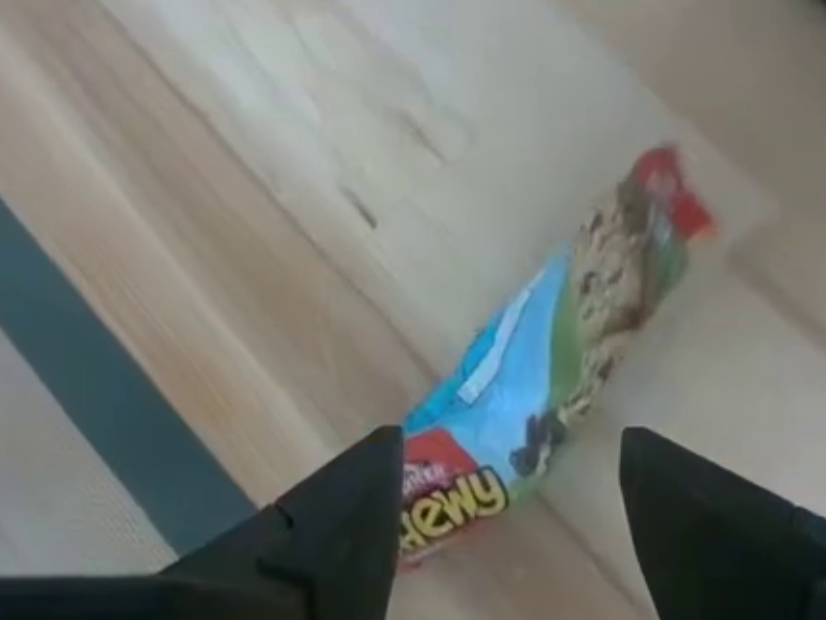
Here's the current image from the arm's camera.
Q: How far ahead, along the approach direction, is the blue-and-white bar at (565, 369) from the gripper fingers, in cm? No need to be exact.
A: 4 cm
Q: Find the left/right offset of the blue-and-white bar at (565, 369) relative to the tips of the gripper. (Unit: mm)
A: right by 15 mm
